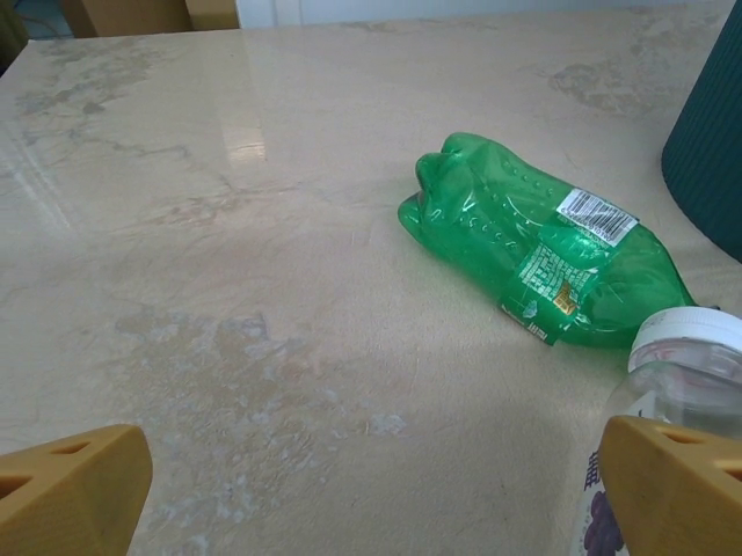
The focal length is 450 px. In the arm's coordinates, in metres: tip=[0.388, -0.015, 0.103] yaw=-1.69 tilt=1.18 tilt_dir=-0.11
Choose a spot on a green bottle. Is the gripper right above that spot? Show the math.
Green bottle: pixel (538, 239)
Where the gripper would land: (370, 535)
Error right in the image ≈ 0.075 m
Error up in the image ≈ 0.112 m
Image right, in the arm's axes = (cos(yaw), sin(yaw)) = (cos(-1.69), sin(-1.69)) = (-0.119, -0.993)
Image up, in the arm's axes = (-sin(yaw), cos(yaw)) = (0.993, -0.119)
Move = error right * image right + error up * image up = 0.075 * (-0.119, -0.993) + 0.112 * (0.993, -0.119) = (0.102, -0.088) m
Goal = tip + move = (0.388, -0.015) + (0.102, -0.088) = (0.490, -0.103) m
Distance to move = sqrt(0.102^2 + (-0.088)^2) = 0.135 m
Lined up (within 0.02 m)? 0.135 >= 0.02, so no
